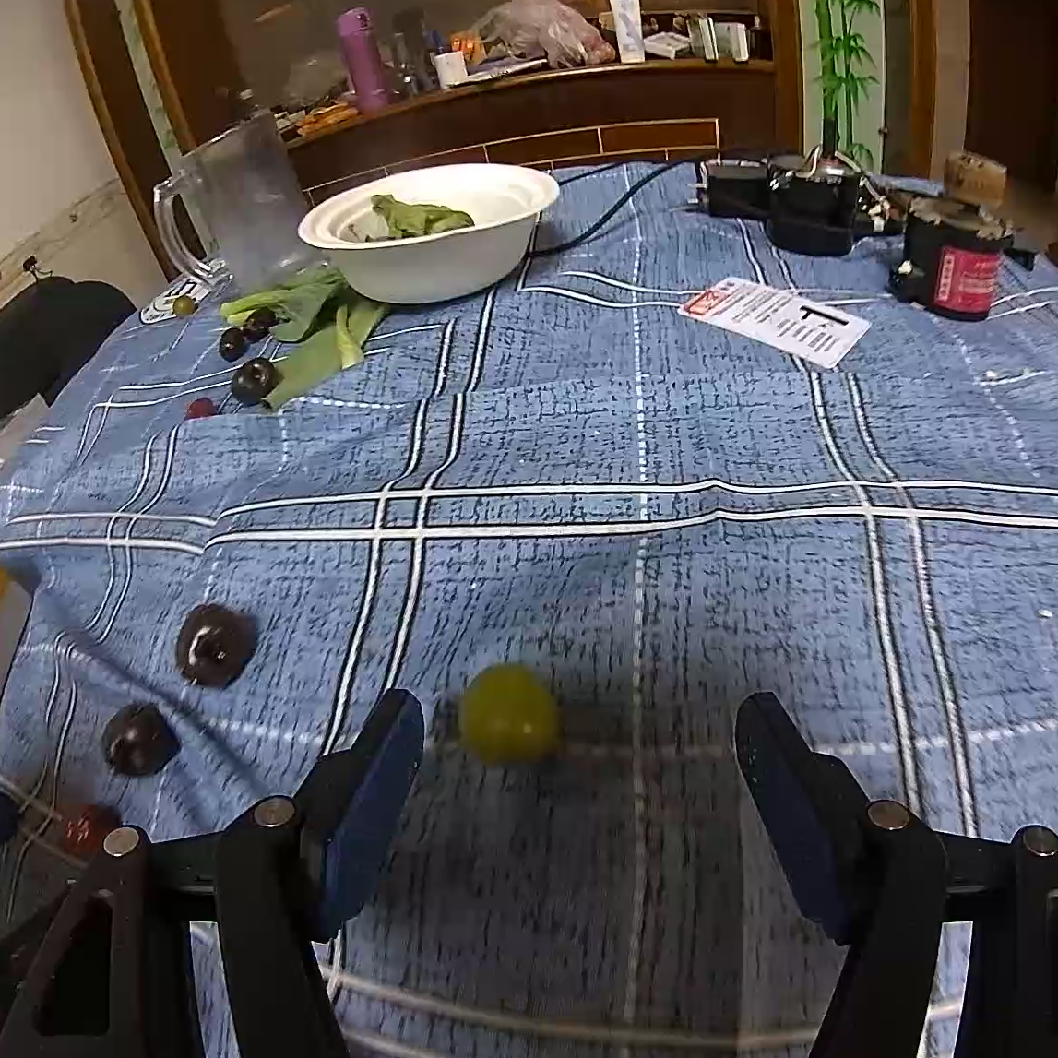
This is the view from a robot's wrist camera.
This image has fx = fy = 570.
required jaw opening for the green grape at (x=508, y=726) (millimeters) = 24
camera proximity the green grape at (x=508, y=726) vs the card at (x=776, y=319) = green grape
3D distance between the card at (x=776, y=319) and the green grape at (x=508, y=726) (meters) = 0.220
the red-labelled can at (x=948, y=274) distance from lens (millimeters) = 218
